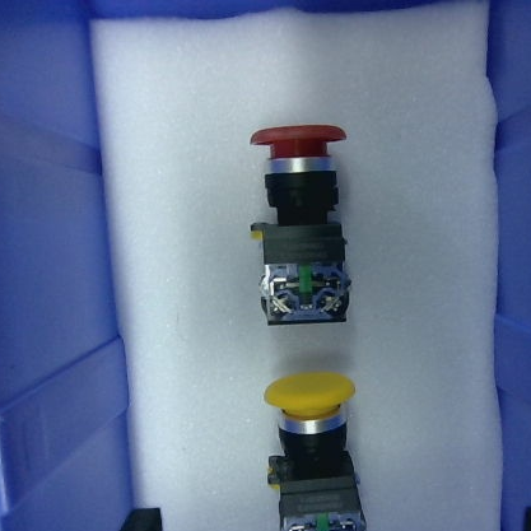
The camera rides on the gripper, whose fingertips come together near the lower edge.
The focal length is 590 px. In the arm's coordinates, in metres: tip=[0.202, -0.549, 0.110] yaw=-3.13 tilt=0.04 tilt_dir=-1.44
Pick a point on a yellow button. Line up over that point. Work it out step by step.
Yellow button: at (303, 395)
Where the gripper would land: (335, 429)
Offset right in the image ≈ -0.013 m
Offset up in the image ≈ 0.016 m
Image right, in the arm's axes = (cos(yaw), sin(yaw)) = (cos(-3.13), sin(-3.13)) = (-1.000, -0.012)
Image up, in the arm's axes = (-sin(yaw), cos(yaw)) = (0.012, -1.000)
Move = offset right × image right + offset up × image up = -0.013 × (-1.000, -0.012) + 0.016 × (0.012, -1.000) = (0.013, -0.016) m
New position = tip + move = (0.202, -0.549) + (0.013, -0.016) = (0.215, -0.565) m
Distance to move = √(0.013² + (-0.016)²) = 0.021 m
Lined up before the move (within 0.02 m)? 0.021 ≥ 0.02, so no
